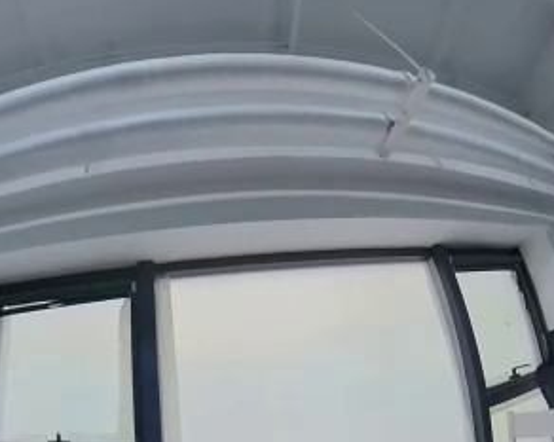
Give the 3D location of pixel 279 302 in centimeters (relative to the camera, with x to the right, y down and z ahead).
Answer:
(2.6, 39.0, 141.0)

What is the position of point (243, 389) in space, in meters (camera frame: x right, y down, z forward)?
(-0.106, 0.724, 1.116)

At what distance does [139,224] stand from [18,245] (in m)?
0.57

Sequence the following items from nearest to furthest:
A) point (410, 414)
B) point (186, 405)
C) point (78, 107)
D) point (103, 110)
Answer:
1. point (78, 107)
2. point (103, 110)
3. point (186, 405)
4. point (410, 414)

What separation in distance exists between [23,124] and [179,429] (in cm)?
134.1

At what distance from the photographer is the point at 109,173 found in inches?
43.17

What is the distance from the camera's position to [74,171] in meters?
0.97

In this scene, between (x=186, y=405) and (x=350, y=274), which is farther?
(x=350, y=274)

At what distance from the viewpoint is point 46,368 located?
88.2 cm

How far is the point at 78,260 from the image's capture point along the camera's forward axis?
3.598 feet

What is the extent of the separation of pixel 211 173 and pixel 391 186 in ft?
3.01

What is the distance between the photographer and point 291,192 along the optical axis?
1390 mm

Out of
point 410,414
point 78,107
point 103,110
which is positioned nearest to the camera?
point 78,107

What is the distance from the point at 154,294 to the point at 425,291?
151.0 cm

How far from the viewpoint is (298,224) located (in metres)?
1.32

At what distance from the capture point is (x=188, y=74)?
34.83 inches

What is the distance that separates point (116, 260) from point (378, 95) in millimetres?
1285

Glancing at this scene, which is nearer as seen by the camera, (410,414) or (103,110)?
(103,110)

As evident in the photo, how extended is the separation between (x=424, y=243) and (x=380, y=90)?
0.99m

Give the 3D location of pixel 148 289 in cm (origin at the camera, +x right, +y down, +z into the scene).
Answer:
(-56.8, 29.1, 118.8)

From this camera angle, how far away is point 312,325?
1384mm

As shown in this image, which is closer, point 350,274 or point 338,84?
point 338,84

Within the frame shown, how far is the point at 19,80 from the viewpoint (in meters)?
1.43
